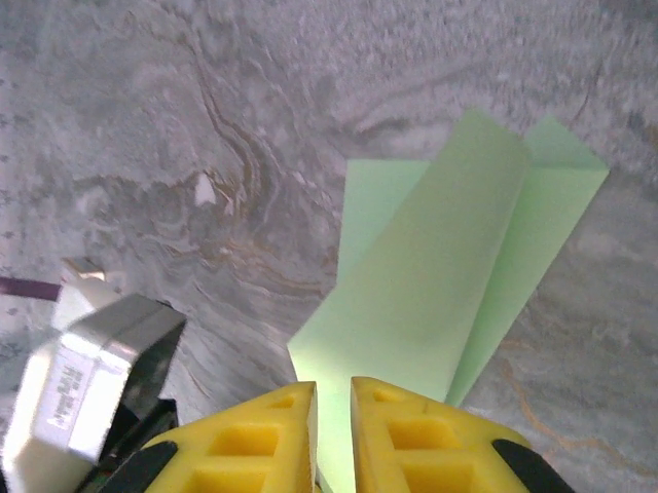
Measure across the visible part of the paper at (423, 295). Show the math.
Real size ≈ 6.5 cm
Edge pixels: (340, 242), (498, 343)
Size in the image = sqrt((498 - 340)^2 + (343 - 242)^2) = 188 px
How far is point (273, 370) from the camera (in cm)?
18.5
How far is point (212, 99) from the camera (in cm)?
21.0
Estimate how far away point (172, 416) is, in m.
0.20
